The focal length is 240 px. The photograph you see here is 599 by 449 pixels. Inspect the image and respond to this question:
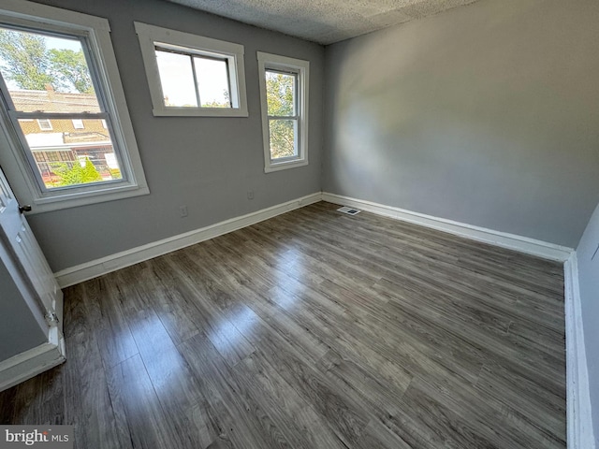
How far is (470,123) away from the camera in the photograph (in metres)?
2.62

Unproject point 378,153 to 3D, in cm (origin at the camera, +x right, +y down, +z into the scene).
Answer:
(116, -104, 346)

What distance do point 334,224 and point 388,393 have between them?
7.50 feet

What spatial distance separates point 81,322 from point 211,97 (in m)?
2.43

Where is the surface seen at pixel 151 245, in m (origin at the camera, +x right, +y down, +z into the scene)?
(-1.61, 0.23, 2.56)

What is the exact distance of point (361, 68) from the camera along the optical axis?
10.8 ft

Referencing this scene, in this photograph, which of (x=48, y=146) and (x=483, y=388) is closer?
(x=483, y=388)

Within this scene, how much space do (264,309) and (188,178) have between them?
176cm

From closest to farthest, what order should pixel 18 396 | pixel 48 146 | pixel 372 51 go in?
pixel 18 396, pixel 48 146, pixel 372 51

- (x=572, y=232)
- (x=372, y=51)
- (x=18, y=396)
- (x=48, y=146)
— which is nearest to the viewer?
(x=18, y=396)

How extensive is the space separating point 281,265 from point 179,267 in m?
1.04

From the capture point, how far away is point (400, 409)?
3.91ft

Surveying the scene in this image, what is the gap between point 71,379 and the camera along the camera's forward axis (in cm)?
136

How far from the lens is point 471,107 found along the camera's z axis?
2.58 meters

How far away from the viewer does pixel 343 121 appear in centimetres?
373

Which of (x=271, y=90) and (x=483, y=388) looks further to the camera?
(x=271, y=90)

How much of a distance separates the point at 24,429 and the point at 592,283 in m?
3.26

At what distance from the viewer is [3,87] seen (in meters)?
1.67

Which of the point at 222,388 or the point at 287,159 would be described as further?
the point at 287,159

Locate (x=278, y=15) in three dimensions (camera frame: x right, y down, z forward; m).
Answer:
(-0.22, -2.21, 2.50)

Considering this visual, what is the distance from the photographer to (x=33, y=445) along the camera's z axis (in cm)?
107

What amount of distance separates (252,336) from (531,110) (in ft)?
10.5

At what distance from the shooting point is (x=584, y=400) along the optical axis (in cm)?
109
